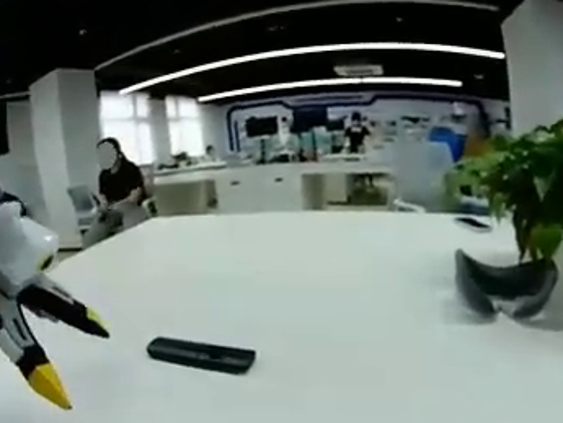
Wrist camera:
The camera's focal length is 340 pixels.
- How far from the camera would you say the surface at [536, 345] is (centimeters)? A rough figure will do.
- 35 cm or so.
- How far from the camera would you say the surface at [110, 311] is (centimeters)? A rough figure will do.
- 56 cm or so.
- How far from the camera would you say the surface at [198, 283] is (centimeters)? A rough figure will do.
- 65 cm or so.
- How far from the camera would you say the surface at [209, 123] is (centimeters)? A rough figure will do.
- 481 cm or so.
- How far from the camera would you say the surface at [529, 216] is (centimeters)? A rough figure will do.
- 42 cm or so.
